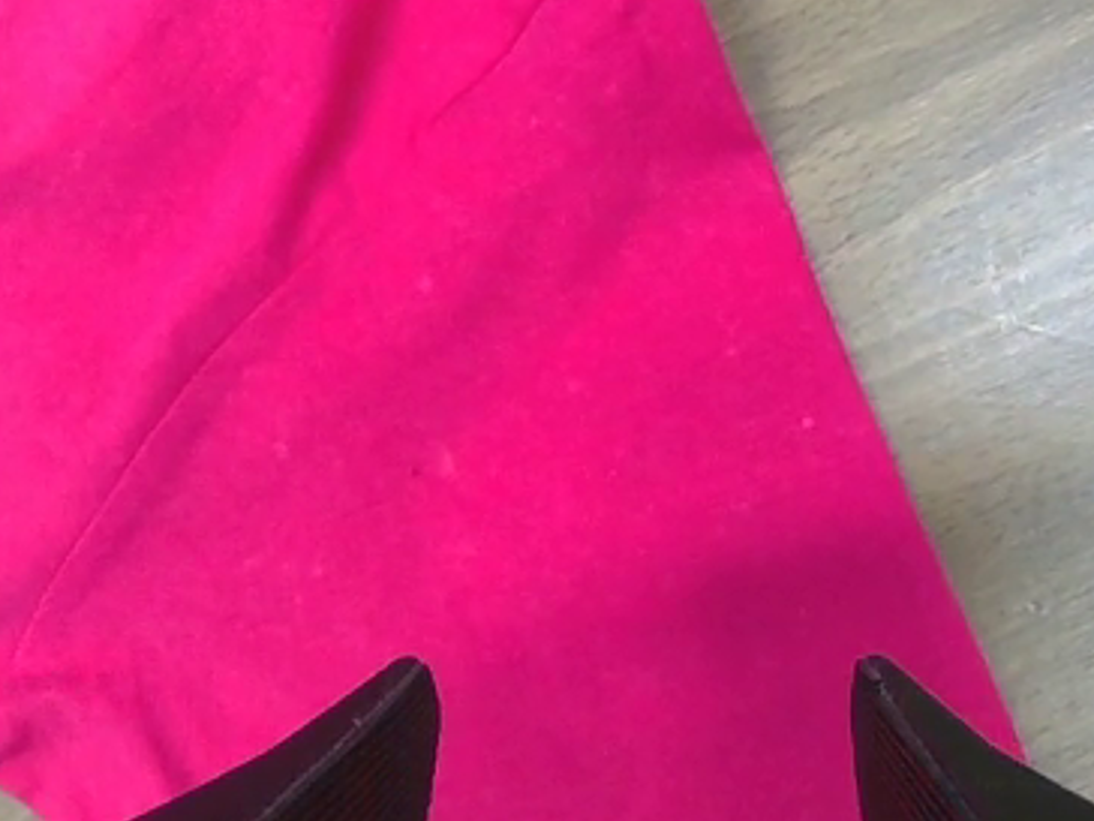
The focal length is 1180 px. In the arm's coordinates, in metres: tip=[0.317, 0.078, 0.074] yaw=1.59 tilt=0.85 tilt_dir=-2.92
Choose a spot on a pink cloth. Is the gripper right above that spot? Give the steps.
Pink cloth: pixel (265, 284)
Spot straight below the gripper: (727, 629)
Offset right in the image ≈ -0.084 m
Offset up in the image ≈ 0.064 m
Image right, in the arm's axes = (cos(yaw), sin(yaw)) = (cos(1.59), sin(1.59)) = (-0.019, 1.000)
Image up, in the arm's axes = (-sin(yaw), cos(yaw)) = (-1.000, -0.019)
Move = offset right × image right + offset up × image up = -0.084 × (-0.019, 1.000) + 0.064 × (-1.000, -0.019) = (-0.062, -0.085) m
Goal = tip + move = (0.317, 0.078) + (-0.062, -0.085) = (0.255, -0.007) m
Length of the move = √((-0.062)² + (-0.085)²) = 0.105 m
Lined up (within 0.02 m)? 0.105 ≥ 0.02, so no
